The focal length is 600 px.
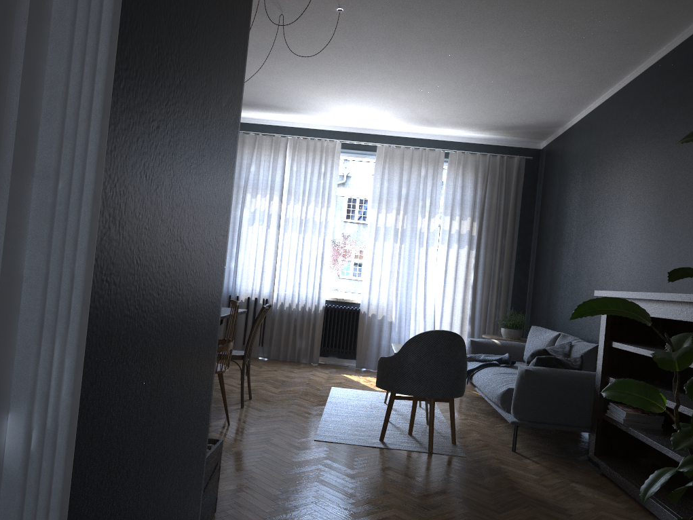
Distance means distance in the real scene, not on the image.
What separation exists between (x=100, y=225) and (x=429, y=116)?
6097 millimetres

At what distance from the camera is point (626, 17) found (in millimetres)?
4038

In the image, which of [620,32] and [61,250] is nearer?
[61,250]

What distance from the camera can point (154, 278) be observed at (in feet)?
4.51

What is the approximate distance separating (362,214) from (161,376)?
21.1 ft

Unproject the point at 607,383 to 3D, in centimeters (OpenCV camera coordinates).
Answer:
(174, 82, 400)

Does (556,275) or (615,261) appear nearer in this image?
(615,261)

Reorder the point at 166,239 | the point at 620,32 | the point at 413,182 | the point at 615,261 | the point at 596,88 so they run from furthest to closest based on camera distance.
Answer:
the point at 413,182
the point at 596,88
the point at 615,261
the point at 620,32
the point at 166,239

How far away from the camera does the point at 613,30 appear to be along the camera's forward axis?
4.26 meters

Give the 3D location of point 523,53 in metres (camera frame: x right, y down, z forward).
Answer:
(1.41, -1.64, 4.81)

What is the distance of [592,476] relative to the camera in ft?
12.3

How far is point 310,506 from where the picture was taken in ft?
9.22

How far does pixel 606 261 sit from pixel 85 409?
4873mm

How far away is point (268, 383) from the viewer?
5834mm

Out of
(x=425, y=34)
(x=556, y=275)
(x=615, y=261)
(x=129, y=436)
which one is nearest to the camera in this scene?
(x=129, y=436)

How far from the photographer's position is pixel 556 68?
5.05 m

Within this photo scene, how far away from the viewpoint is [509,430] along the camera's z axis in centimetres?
482

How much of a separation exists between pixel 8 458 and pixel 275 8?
417 cm

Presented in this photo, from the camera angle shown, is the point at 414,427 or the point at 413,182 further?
the point at 413,182

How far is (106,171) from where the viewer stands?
1.08m

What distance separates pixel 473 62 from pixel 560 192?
219 centimetres

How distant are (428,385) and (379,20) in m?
2.65

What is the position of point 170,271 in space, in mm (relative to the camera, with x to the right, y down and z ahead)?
(-434, 28, 1478)
